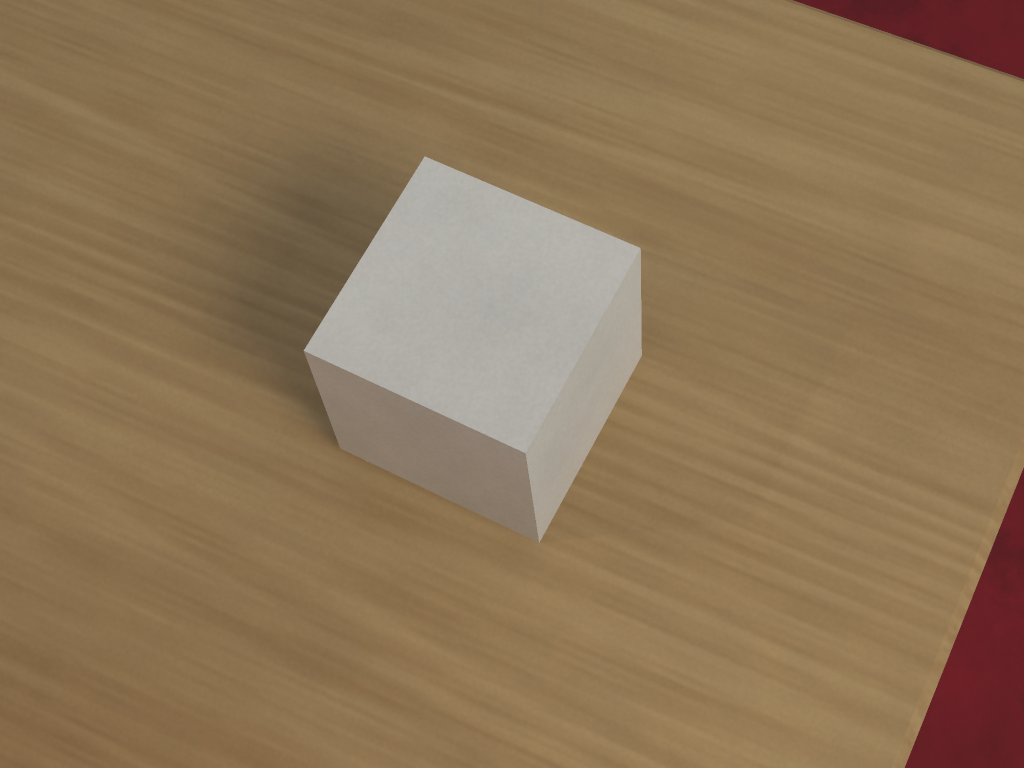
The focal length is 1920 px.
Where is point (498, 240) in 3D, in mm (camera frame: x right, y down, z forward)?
(-2, -24, 316)

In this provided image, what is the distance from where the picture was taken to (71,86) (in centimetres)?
38.4

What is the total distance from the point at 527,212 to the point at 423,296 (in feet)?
0.075

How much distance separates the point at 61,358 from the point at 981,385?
0.169 m

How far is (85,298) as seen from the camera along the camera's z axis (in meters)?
0.363

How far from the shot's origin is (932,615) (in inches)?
12.86

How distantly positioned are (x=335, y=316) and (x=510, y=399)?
33 millimetres

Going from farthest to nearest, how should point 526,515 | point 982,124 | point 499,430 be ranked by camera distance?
point 982,124 > point 526,515 > point 499,430

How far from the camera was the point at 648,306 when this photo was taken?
355 mm

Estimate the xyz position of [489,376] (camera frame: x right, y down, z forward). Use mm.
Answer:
(-4, -1, 306)

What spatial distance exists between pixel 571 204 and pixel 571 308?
0.059 metres

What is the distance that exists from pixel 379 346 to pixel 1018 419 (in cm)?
11.6

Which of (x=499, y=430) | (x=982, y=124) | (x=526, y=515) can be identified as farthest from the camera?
(x=982, y=124)

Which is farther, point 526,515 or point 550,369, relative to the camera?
point 526,515

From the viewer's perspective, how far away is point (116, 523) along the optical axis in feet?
1.128

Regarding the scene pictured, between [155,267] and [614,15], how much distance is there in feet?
0.339

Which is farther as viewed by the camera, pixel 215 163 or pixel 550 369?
pixel 215 163

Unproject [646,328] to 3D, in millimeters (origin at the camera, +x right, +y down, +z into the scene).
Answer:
(25, -10, 353)

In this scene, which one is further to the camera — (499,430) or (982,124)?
(982,124)

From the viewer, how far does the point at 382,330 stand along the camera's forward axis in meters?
0.311

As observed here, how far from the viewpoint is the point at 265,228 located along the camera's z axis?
1.205 feet

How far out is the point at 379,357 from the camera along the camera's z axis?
30.9 centimetres

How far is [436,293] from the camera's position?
0.313 m
